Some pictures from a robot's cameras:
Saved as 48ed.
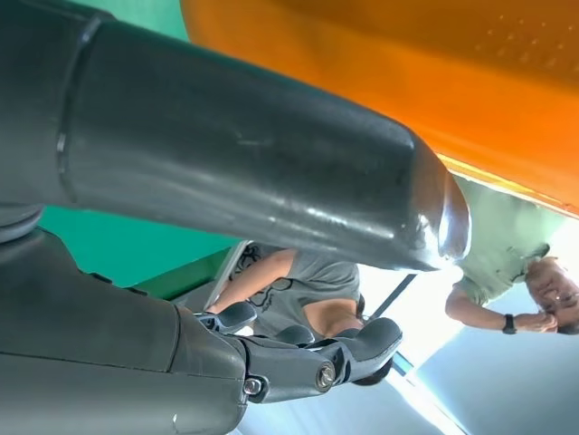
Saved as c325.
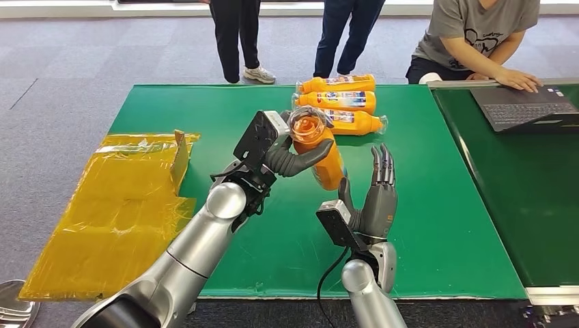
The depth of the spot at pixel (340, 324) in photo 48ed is 965 mm.
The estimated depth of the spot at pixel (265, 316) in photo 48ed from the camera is 1071 mm.
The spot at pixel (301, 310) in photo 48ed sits 1025 mm from the camera.
